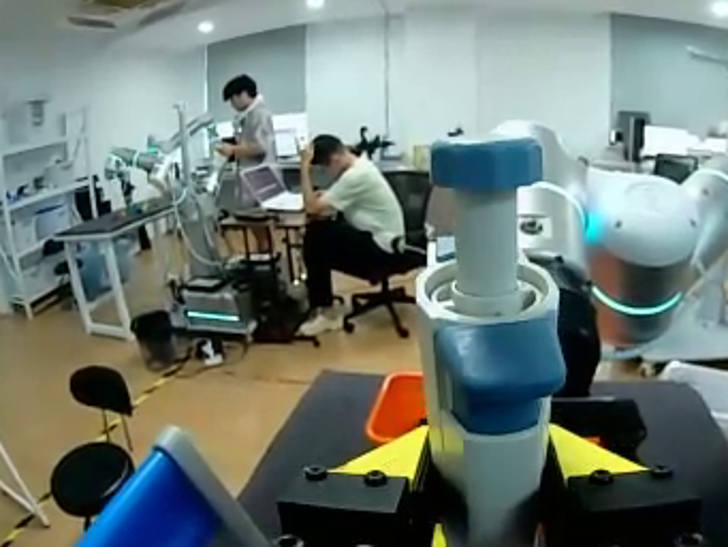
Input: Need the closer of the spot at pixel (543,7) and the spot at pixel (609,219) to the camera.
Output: the spot at pixel (609,219)
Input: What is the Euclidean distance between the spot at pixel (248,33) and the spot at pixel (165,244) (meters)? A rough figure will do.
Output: 2.9 m
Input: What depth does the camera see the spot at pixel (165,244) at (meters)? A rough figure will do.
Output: 4.9 m
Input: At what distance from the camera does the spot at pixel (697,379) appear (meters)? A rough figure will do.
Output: 1.4 m
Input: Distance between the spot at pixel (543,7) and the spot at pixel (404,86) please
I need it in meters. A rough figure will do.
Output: 1.9 m
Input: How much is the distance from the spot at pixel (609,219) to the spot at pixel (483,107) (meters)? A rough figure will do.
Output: 5.0 m
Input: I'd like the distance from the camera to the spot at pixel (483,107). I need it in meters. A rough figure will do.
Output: 4.8 m
